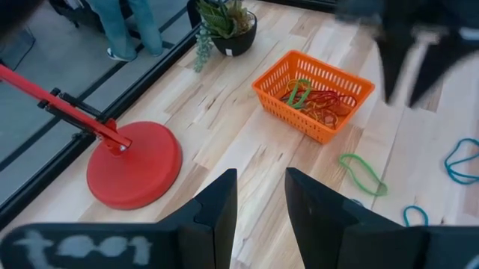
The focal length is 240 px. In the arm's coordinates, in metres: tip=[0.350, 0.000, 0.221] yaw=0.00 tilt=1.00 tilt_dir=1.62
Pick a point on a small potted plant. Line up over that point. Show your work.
Small potted plant: pixel (228, 22)
Where the gripper would land: (264, 266)
Error right in the image ≈ -0.045 m
Error up in the image ≈ 0.390 m
Image right, in the arm's axes = (cos(yaw), sin(yaw)) = (cos(0.00), sin(0.00)) = (1.000, 0.000)
Image up, in the arm's axes = (-sin(yaw), cos(yaw)) = (0.000, 1.000)
Move = error right * image right + error up * image up = -0.045 * (1.000, 0.000) + 0.390 * (0.000, 1.000) = (-0.045, 0.390) m
Target = tip + move = (0.350, 0.000) + (-0.045, 0.390) = (0.305, 0.390) m
Length of the move = sqrt((-0.045)^2 + 0.390^2) = 0.393 m
Already lined up (within 0.02 m)? 0.393 >= 0.02, so no
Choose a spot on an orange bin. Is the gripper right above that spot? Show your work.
Orange bin: pixel (296, 66)
Where the gripper would land: (264, 266)
Error right in the image ≈ 0.075 m
Error up in the image ≈ 0.311 m
Image right, in the arm's axes = (cos(yaw), sin(yaw)) = (cos(0.00), sin(0.00)) = (1.000, 0.000)
Image up, in the arm's axes = (-sin(yaw), cos(yaw)) = (0.000, 1.000)
Move = error right * image right + error up * image up = 0.075 * (1.000, 0.000) + 0.311 * (0.000, 1.000) = (0.075, 0.311) m
Target = tip + move = (0.350, 0.000) + (0.075, 0.311) = (0.425, 0.311) m
Length of the move = sqrt(0.075^2 + 0.311^2) = 0.320 m
Lined up (within 0.02 m)? 0.320 >= 0.02, so no
